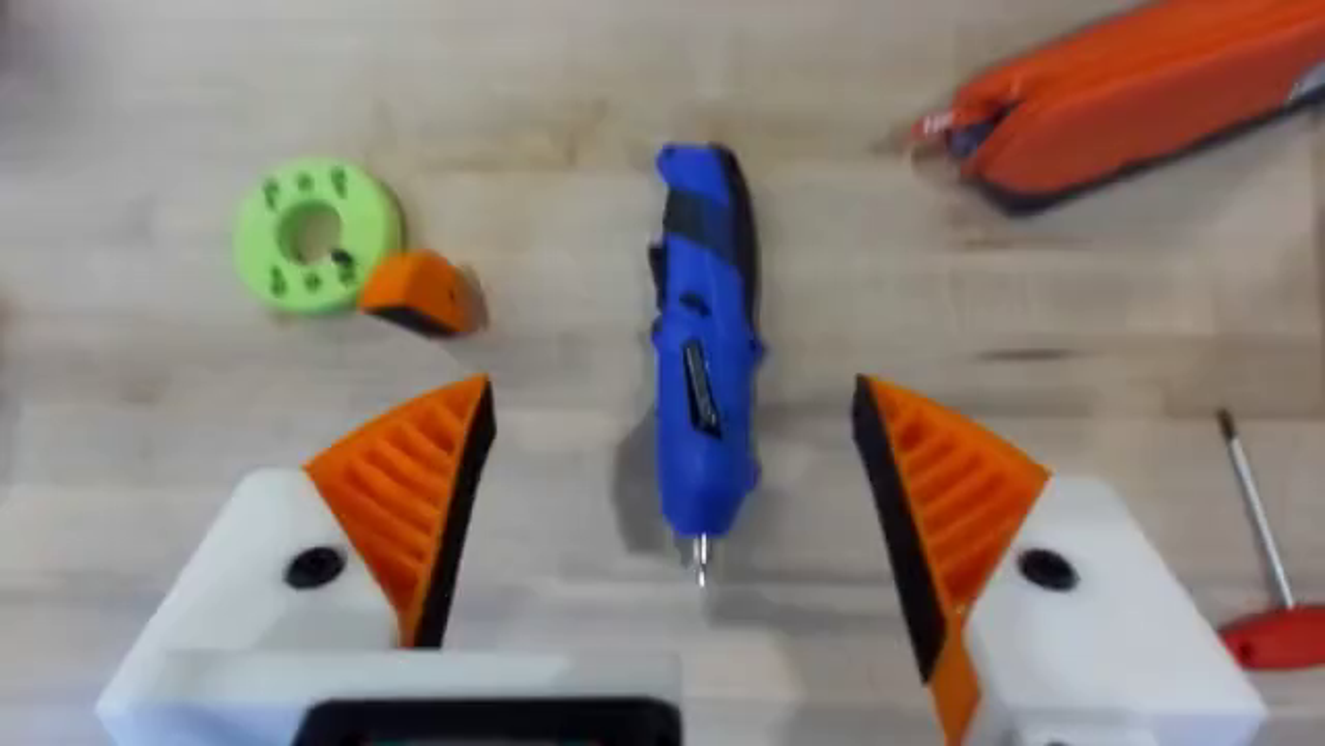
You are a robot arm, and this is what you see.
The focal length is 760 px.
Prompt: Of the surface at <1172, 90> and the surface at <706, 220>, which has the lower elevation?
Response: the surface at <706, 220>

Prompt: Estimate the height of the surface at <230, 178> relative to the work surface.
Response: around 0 mm

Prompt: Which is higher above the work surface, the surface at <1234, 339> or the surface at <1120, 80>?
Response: the surface at <1120, 80>

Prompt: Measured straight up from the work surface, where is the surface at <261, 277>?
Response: around 21 mm

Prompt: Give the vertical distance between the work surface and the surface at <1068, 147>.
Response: around 61 mm

